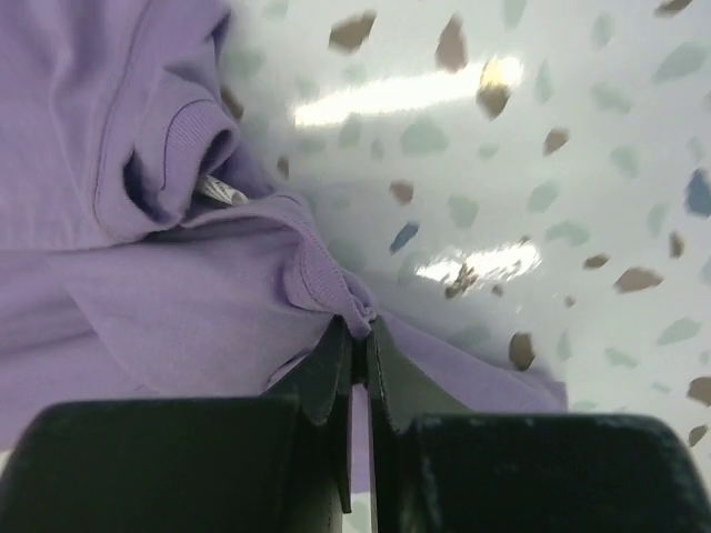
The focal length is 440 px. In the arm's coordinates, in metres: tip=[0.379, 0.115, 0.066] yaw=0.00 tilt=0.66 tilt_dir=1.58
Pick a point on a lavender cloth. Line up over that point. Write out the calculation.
Lavender cloth: at (144, 291)
Going straight down, the gripper lands at: (363, 288)
Offset right in the picture ≈ -0.085 m
Offset up in the picture ≈ 0.006 m
Picture right, in the arm's axes = (cos(yaw), sin(yaw)) = (cos(0.00), sin(0.00)) = (1.000, 0.000)
Picture up, in the arm's axes = (-sin(yaw), cos(yaw)) = (0.000, 1.000)
Move = offset right × picture right + offset up × picture up = -0.085 × (1.000, 0.000) + 0.006 × (0.000, 1.000) = (-0.085, 0.006) m
Target = tip + move = (0.379, 0.115) + (-0.085, 0.006) = (0.294, 0.121) m
Distance to move = √((-0.085)² + 0.006²) = 0.085 m
Lined up to begin with (within 0.02 m)? 0.085 ≥ 0.02, so no
